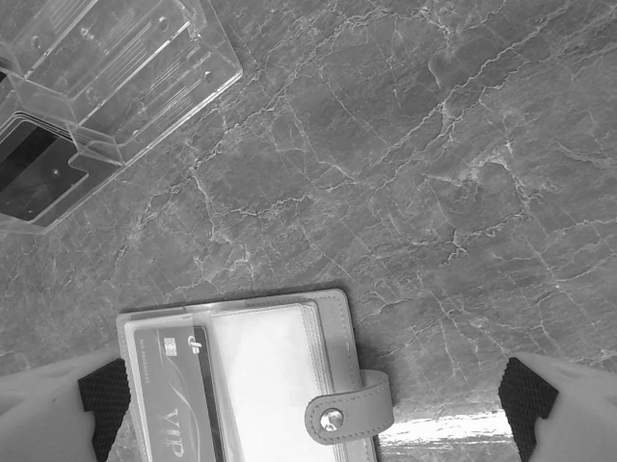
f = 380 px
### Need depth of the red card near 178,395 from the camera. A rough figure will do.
22 centimeters.

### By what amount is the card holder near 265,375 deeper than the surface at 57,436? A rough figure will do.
13 centimeters.

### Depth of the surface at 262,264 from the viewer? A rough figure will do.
20 centimeters.

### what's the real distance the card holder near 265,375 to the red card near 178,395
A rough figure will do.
6 centimeters.

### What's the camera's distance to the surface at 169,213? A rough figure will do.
23 centimeters.

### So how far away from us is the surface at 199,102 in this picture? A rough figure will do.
21 centimeters.

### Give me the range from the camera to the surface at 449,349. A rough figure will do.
17 centimeters.

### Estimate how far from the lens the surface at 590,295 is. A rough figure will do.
15 centimeters.

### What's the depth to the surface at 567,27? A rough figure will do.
15 centimeters.

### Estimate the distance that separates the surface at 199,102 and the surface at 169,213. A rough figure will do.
7 centimeters.

